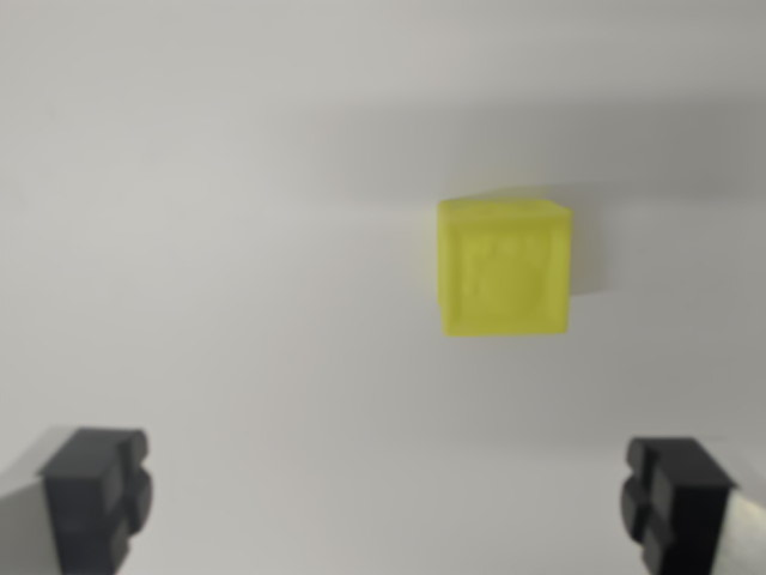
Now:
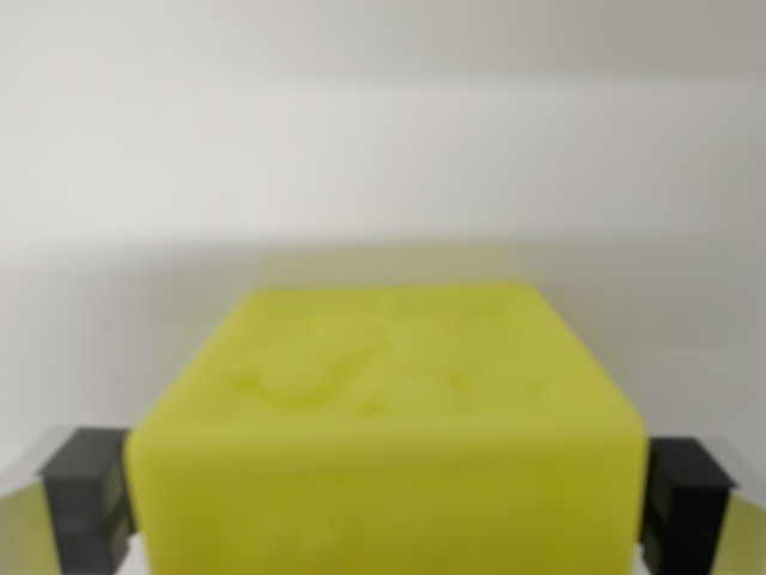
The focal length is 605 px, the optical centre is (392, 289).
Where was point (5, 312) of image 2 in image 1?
[344, 206]
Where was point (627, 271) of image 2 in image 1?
[577, 188]
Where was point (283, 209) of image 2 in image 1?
[449, 166]
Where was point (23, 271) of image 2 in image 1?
[353, 190]
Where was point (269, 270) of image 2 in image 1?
[443, 189]
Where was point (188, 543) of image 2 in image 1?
[449, 245]
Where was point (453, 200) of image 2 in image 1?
[512, 162]
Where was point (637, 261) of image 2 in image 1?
[580, 184]
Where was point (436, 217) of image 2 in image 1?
[505, 168]
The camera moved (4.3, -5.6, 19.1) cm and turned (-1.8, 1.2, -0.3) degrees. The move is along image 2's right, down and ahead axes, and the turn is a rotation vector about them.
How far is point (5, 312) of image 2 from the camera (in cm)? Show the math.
Match in image 1: (344, 206)
Lens distortion: small
With the camera's turn undone = (344, 206) rotated by (1.8, -1.2, 0.3) degrees = (331, 186)
Disparity in x = 331 - 5 = 326 px
Pixels from centre = 331 - 392 = -61 px
Depth = (focal length * move right - pixels from centre * move ahead) / disparity = (605 * 4.3 - (-61) * 19.1) / 326 = (2601.5 - (-1165.1)) / 326 = 3766.6 / 326 = 11.6 cm
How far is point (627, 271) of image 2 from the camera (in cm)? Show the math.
Match in image 1: (577, 188)
Lens distortion: small
With the camera's turn undone = (577, 188) rotated by (1.8, -1.2, 0.3) degrees = (565, 170)
Disparity in y = 170 - 271 = -101 px
Pixels from centre = 170 - 289 = -119 px
Depth = (focal length * move down - pixels from centre * move ahead) / disparity = (605 * (-5.6) - (-119) * 19.1) / (-101) = (-3388 - (-2272.9)) / (-101) = -1115.1 / (-101) = 11.0 cm
